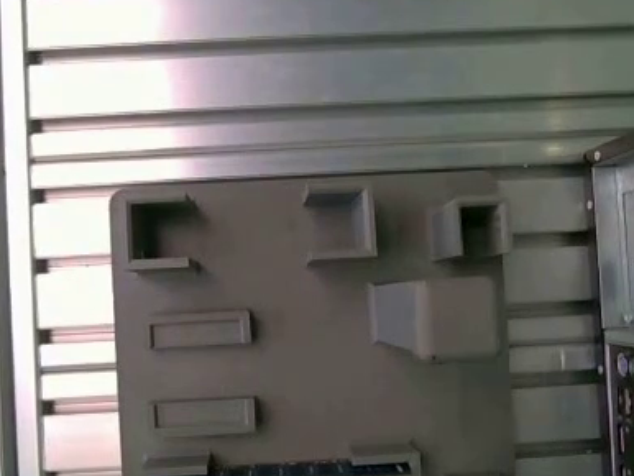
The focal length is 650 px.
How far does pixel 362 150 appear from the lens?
37.7cm

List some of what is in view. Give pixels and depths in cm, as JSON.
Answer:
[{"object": "memory stick", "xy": [260, 468], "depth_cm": 34.1}, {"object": "grey tray", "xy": [291, 348], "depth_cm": 35.5}]

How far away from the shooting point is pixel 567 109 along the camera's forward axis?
0.390 meters

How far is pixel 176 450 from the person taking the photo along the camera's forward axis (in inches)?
13.48

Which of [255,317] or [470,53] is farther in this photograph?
[470,53]

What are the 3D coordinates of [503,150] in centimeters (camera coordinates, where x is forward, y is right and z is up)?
(38.4, 10.6, 5.0)

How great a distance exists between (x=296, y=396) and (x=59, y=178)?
18.0 cm

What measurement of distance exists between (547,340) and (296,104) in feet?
0.644

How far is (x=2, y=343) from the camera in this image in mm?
350

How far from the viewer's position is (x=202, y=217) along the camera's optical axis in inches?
14.11

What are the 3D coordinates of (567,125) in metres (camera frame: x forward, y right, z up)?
(0.388, 0.143, 0.064)

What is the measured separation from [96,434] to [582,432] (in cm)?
27.4

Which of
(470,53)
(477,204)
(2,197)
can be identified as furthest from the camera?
(470,53)

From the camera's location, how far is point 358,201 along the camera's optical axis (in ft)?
1.108

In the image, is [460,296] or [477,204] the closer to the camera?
[460,296]

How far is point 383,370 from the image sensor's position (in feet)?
1.180

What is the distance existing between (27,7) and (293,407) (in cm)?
27.3

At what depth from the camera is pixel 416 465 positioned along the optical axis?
33.3 cm
